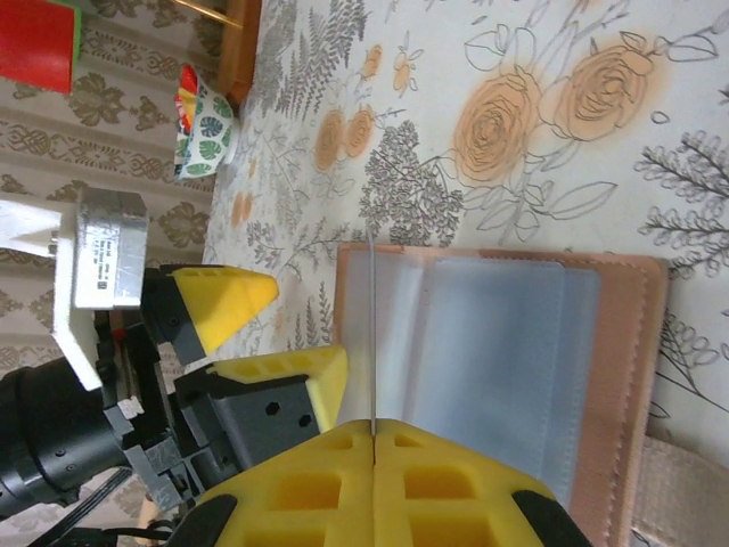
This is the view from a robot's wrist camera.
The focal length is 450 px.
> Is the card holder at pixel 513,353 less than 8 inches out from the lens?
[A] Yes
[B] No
[A]
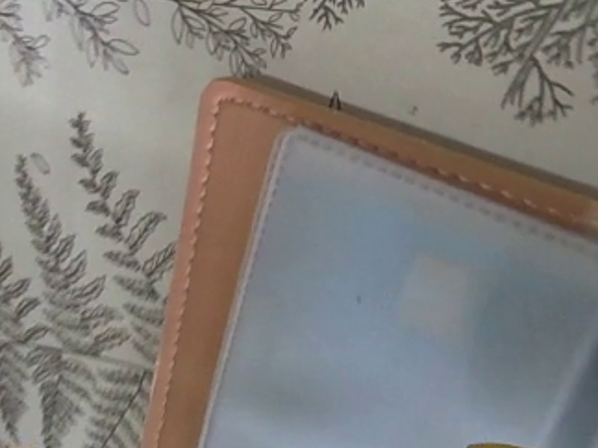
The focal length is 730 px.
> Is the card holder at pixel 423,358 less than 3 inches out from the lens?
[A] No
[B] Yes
[A]
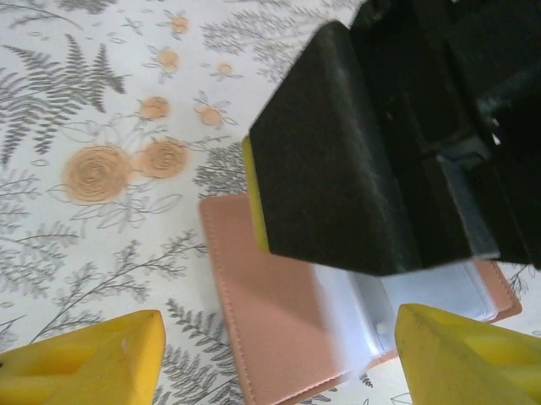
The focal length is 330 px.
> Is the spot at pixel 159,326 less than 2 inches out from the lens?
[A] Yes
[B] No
[B]
